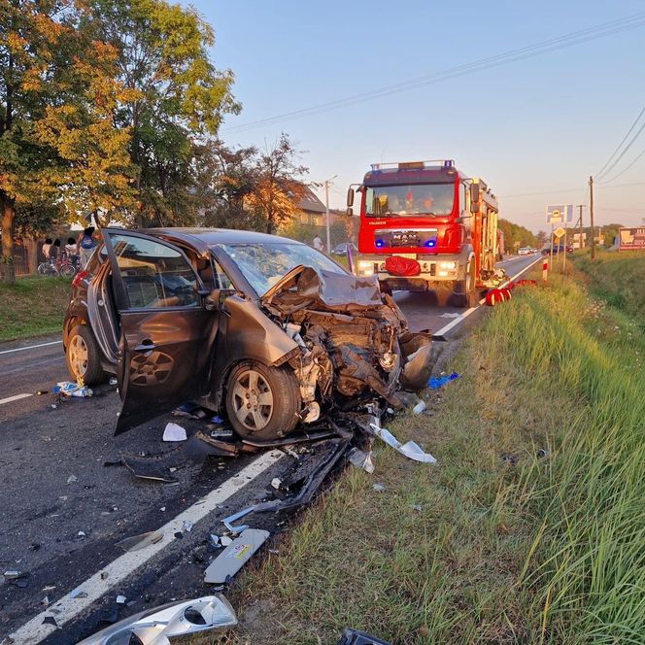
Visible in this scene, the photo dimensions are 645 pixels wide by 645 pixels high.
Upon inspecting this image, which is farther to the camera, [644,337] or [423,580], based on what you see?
[644,337]

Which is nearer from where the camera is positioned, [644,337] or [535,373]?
[535,373]

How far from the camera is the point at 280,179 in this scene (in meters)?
26.3

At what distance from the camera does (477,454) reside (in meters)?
3.66

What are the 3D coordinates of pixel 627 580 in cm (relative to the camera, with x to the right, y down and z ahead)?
(132, 112, 221)

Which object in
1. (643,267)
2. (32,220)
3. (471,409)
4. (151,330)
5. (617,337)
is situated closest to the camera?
(151,330)

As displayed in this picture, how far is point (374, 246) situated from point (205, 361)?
8.52m

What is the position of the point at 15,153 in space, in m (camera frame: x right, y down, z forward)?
(-7.56, -4.14, 12.54)

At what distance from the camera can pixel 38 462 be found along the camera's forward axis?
3965mm

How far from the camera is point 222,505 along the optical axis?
3254 mm

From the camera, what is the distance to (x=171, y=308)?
4.12 meters

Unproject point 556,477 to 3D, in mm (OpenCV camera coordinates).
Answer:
(1470, 975, 3211)

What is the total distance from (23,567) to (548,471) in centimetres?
308

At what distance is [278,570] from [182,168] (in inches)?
797

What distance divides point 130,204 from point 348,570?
14659 mm

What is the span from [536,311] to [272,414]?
6.69 metres

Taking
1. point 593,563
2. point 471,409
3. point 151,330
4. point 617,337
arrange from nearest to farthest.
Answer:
point 593,563 → point 151,330 → point 471,409 → point 617,337

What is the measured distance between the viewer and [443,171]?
11648 millimetres

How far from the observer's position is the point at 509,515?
2814 mm

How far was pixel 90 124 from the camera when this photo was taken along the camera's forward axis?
45.3ft

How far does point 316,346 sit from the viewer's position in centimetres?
405

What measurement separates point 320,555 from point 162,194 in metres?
19.4
